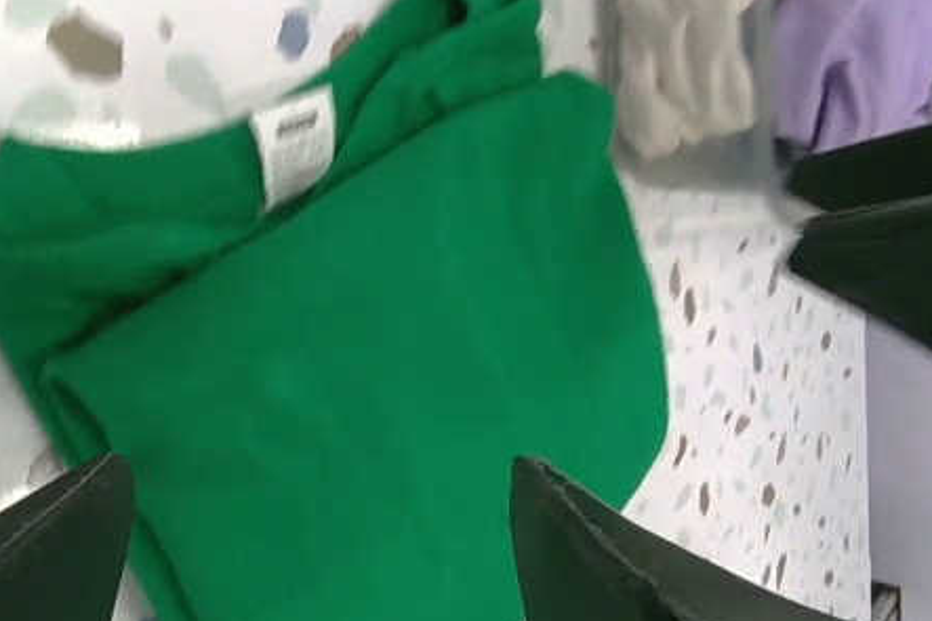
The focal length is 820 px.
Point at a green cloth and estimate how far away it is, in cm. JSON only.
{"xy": [322, 373], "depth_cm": 24.3}
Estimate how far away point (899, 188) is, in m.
0.245
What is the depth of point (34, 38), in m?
0.207
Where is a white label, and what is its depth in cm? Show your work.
Position in the image: (295, 131)
Opposite edges: (289, 99), (306, 190)
Size in the image = √((306 - 289)² + (190 - 99)²) = 93 px
Actual size ≈ 2.8 cm
Depth = focal length × actual size / size in the image = 820 × 2.8 / 93 = 24.7 cm
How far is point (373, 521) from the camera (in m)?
0.259
